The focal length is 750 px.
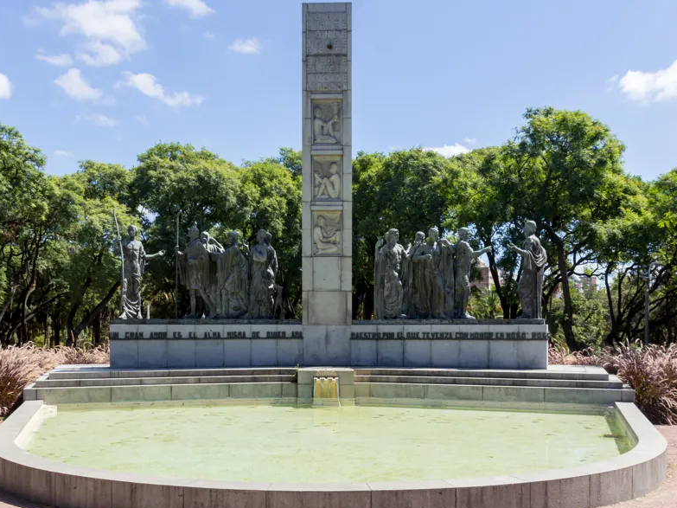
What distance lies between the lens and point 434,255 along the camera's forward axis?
1776 centimetres

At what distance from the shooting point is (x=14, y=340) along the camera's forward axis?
118ft

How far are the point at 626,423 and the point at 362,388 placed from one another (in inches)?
217

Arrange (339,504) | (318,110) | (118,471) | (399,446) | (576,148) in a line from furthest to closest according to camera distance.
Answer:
(576,148), (318,110), (399,446), (118,471), (339,504)

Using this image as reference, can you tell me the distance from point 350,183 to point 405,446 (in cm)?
902

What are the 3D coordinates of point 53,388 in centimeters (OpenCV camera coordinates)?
(-539, 253, 1411)

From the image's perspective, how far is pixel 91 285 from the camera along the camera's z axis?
30.1 meters

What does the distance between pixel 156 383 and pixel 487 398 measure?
257 inches

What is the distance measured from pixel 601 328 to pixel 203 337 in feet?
106

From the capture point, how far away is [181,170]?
31.2 meters

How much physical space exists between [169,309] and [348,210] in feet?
71.2

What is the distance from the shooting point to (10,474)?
25.7 feet

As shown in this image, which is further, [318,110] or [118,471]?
[318,110]

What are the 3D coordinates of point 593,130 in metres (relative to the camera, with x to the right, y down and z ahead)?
(9.22, -4.48, 27.55)

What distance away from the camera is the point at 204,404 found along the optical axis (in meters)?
14.2

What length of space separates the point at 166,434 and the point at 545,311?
2396 cm

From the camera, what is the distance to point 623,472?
7.45 metres

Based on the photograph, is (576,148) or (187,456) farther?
(576,148)

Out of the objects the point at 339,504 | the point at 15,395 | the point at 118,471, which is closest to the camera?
the point at 339,504

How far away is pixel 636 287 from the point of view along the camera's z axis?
35.3 m

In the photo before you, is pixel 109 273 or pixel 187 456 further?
pixel 109 273

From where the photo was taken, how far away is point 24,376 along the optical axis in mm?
15126

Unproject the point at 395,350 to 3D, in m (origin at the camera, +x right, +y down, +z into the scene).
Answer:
(1.31, 2.22, 17.42)
